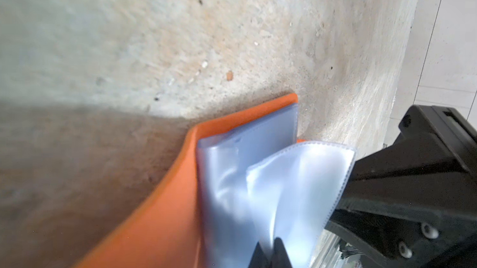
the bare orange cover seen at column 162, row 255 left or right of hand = left
